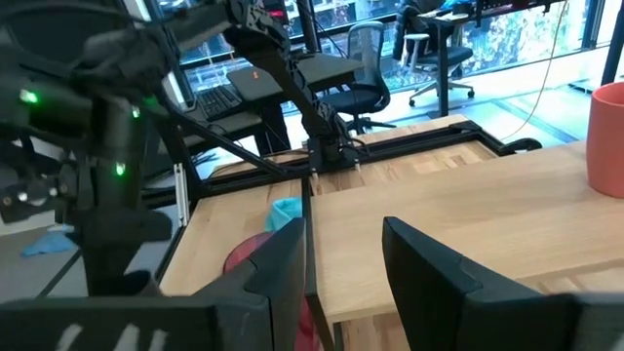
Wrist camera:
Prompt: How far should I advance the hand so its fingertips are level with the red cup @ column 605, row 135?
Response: Roughly 21.0 cm

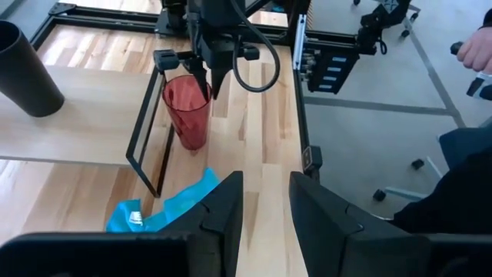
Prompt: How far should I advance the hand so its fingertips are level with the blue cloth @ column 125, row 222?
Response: Roughly 27.3 cm

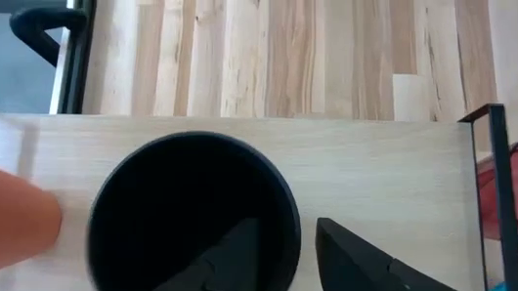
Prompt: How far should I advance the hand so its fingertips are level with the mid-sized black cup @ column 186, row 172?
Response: Roughly 3.6 cm

